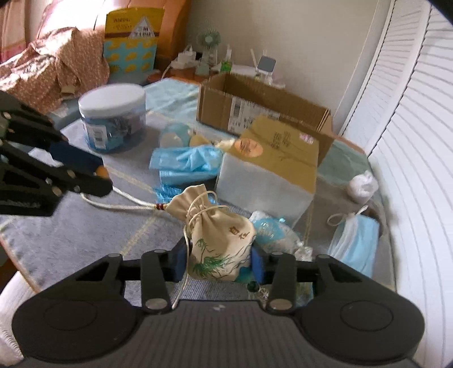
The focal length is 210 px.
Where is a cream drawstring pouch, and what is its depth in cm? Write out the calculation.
Pixel: (221, 246)
Opposite edges: (190, 242), (248, 219)
Span in the image = sqrt((248 - 190)^2 + (242 - 219)^2) = 62 px
Physical span: about 4.1 cm
Depth = focal length * physical span / span in the image = 210 * 4.1 / 62 = 13.9 cm
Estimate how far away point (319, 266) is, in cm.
7.9
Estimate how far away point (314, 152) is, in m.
0.24
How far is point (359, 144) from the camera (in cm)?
61.1
